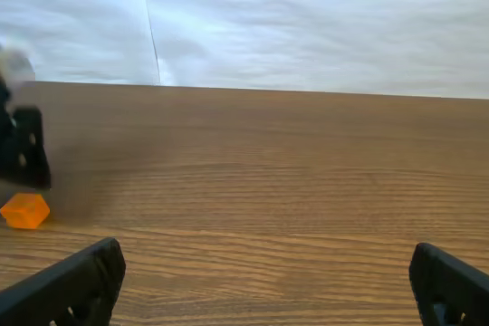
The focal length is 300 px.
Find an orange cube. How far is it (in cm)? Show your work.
Location: (24, 211)
Edge pixels: (12, 197), (38, 224)
Span in the image = sqrt((38 - 12)**2 + (224 - 197)**2) = 37 px
Physical span ~ 3.9 cm
Depth = focal length * physical span / span in the image = 300 * 3.9 / 37 = 31.6 cm
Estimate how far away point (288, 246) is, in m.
0.31
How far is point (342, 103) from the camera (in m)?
0.59
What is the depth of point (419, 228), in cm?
33.3
